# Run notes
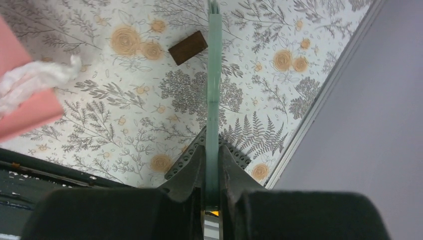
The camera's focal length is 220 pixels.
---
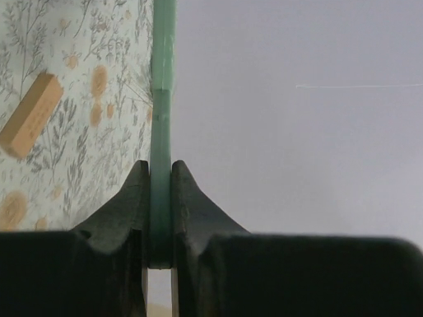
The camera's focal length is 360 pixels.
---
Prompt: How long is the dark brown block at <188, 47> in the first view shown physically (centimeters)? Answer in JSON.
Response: {"result_cm": 6}

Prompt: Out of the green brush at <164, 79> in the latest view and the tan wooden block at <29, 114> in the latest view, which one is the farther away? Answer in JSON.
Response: {"result": "tan wooden block"}

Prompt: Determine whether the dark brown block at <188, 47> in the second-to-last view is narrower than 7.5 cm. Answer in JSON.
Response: {"result": true}

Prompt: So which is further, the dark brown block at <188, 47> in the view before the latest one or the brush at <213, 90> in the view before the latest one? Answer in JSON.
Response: {"result": "dark brown block"}

